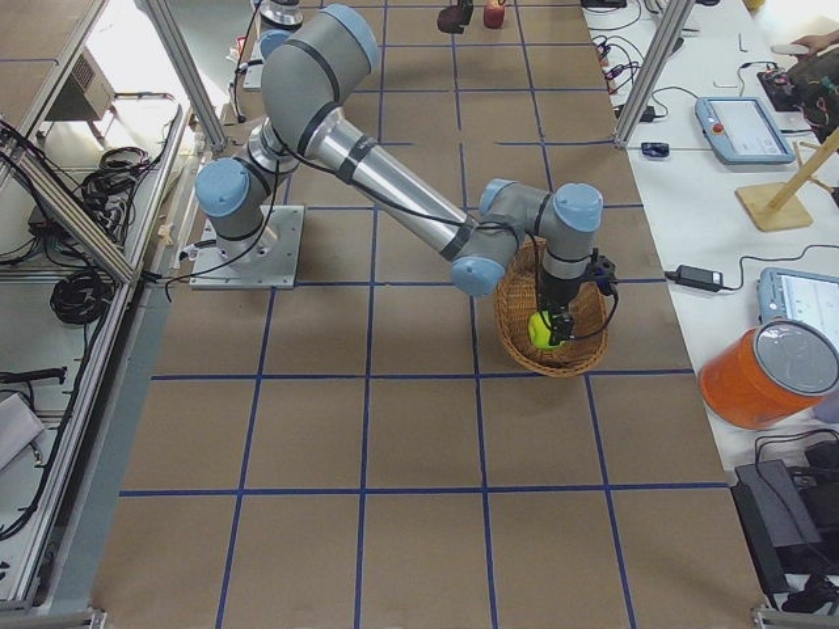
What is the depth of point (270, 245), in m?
1.19
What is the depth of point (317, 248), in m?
1.24
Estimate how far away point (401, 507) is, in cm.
93.1
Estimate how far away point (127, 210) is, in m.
2.14
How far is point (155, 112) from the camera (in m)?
2.49
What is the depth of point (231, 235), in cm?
110.3
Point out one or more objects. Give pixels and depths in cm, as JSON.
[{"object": "orange bucket", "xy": [762, 375], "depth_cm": 92.8}, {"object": "wooden stand", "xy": [775, 206], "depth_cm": 136.7}, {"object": "wicker basket", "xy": [518, 295], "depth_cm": 114.4}, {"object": "black power adapter", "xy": [703, 278], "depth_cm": 125.0}, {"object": "small blue device", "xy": [649, 148], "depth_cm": 149.8}]
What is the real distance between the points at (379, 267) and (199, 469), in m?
0.59
